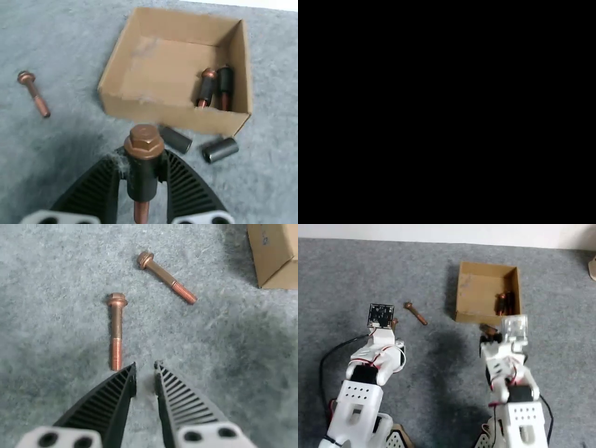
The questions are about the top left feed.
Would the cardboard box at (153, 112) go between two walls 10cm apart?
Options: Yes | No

No

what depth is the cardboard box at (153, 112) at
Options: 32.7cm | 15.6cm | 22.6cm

22.6cm

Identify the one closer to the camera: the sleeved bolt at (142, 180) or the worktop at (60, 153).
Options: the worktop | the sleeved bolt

the sleeved bolt

